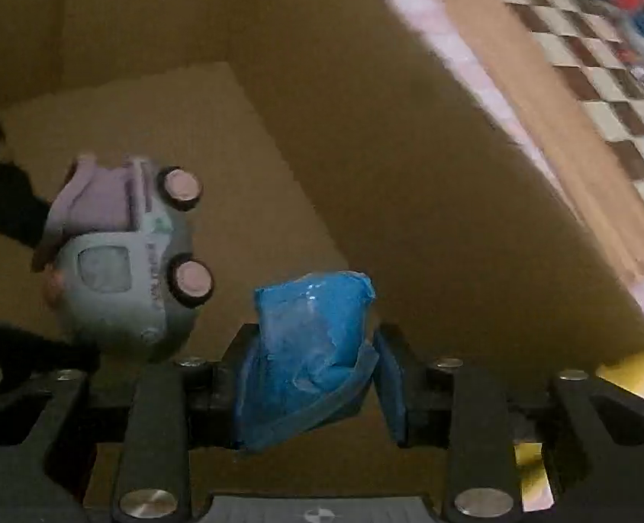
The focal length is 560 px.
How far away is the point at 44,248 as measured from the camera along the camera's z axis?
0.14 m

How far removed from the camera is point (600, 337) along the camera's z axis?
14.9cm

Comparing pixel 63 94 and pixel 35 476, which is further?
pixel 63 94

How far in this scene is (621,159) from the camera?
30.2 cm

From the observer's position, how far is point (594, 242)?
0.15m

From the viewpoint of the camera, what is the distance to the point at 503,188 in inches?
6.52

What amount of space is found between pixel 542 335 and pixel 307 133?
13.5 cm

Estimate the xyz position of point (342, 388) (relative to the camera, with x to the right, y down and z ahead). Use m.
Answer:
(0.005, 0.029, 0.130)

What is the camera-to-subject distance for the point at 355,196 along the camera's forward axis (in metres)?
0.23

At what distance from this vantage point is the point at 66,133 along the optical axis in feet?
0.80

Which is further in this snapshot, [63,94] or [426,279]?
[63,94]

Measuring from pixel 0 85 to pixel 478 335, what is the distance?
23.0 cm

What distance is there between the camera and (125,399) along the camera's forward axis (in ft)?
0.30

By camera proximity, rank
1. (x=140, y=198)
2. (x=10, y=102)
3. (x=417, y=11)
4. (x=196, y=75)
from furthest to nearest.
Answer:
1. (x=417, y=11)
2. (x=196, y=75)
3. (x=10, y=102)
4. (x=140, y=198)

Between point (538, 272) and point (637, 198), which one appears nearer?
point (538, 272)

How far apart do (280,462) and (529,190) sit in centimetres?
13.1

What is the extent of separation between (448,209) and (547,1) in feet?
0.93

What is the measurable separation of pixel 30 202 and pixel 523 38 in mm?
319

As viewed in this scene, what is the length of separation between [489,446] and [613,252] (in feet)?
0.94

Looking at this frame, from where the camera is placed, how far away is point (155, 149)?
25.4cm

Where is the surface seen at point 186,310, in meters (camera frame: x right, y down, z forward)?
(-0.037, 0.014, 0.153)

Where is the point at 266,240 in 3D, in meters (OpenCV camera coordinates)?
(-0.024, -0.009, 0.251)

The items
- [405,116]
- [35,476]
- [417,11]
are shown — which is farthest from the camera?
[417,11]
